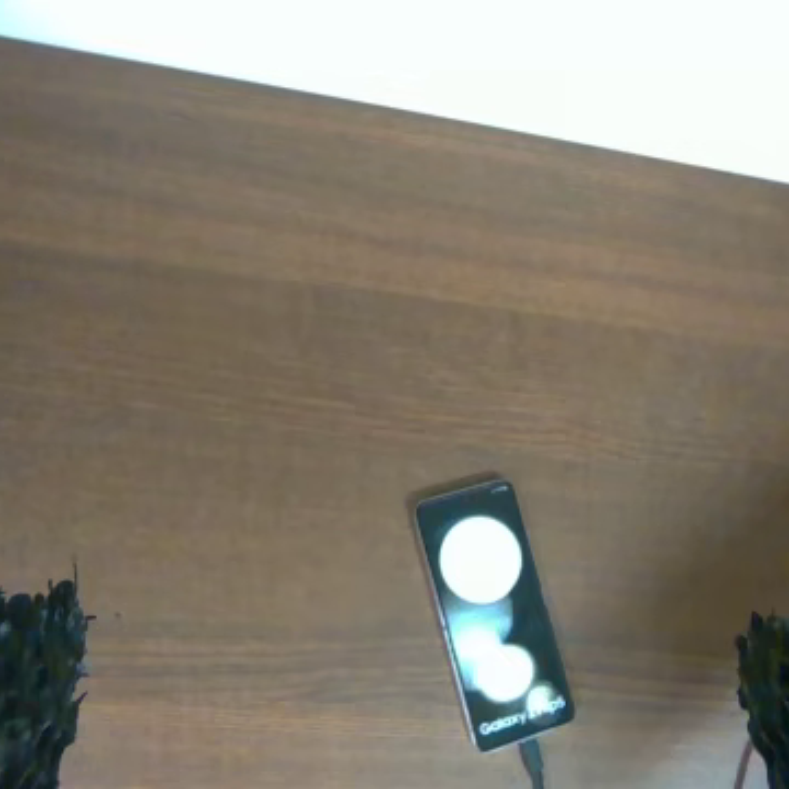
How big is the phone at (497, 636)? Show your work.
Physical size ≈ 16.5 cm
Edges: (457, 490), (526, 737)
Size in the image = sqrt((526 - 457)^2 + (737 - 490)^2) = 256 px
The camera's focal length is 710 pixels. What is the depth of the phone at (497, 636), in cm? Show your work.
Depth = focal length * physical size / size in the image = 710 * 16.5 / 256 = 45.8 cm
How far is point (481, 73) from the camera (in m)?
0.495
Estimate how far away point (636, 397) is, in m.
0.530
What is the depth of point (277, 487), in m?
0.465
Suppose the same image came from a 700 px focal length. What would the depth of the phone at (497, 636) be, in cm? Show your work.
Depth = focal length * physical size / size in the image = 700 * 16.5 / 256 = 45.1 cm
